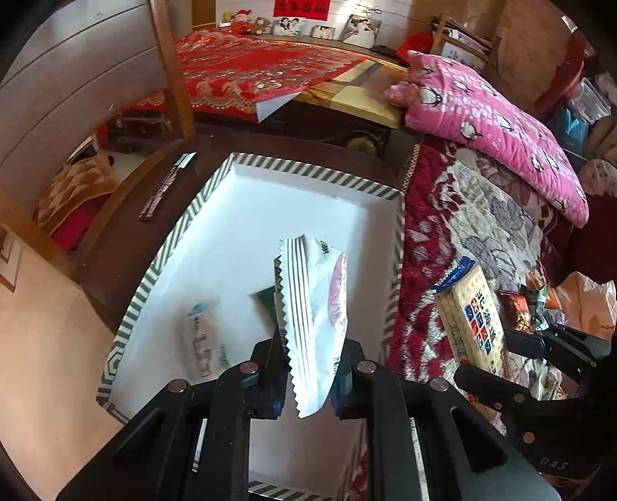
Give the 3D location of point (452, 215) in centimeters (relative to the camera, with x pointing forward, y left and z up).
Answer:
(32.5, -23.4, 7.1)

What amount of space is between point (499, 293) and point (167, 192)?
49.8 cm

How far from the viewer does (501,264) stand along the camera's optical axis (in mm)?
288

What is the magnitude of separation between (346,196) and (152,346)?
0.278 metres

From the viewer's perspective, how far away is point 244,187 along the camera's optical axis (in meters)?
0.291

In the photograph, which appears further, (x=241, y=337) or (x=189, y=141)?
(x=189, y=141)

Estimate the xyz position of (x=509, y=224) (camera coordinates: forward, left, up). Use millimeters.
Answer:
(355, -418, 73)

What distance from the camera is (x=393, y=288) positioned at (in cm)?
20.7

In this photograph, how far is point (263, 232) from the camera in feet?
0.850

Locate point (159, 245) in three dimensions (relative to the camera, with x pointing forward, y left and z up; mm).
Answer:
(245, 177, 17)

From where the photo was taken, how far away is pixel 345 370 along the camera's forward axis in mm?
78

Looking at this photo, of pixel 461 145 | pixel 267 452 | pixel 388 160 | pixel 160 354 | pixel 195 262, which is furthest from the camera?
pixel 388 160

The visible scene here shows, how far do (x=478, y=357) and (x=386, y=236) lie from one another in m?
0.178

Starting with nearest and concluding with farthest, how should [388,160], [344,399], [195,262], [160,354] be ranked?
1. [344,399]
2. [160,354]
3. [195,262]
4. [388,160]

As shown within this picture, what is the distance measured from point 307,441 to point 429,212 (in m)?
0.342

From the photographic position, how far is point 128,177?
29.9cm

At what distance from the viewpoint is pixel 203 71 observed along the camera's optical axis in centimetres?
55.0

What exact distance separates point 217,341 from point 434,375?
0.724 feet

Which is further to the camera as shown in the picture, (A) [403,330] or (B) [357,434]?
(A) [403,330]

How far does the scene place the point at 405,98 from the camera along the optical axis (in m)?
0.404

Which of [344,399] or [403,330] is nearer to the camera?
[344,399]

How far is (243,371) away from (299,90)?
1.882 feet

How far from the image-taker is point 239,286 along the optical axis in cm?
22.6
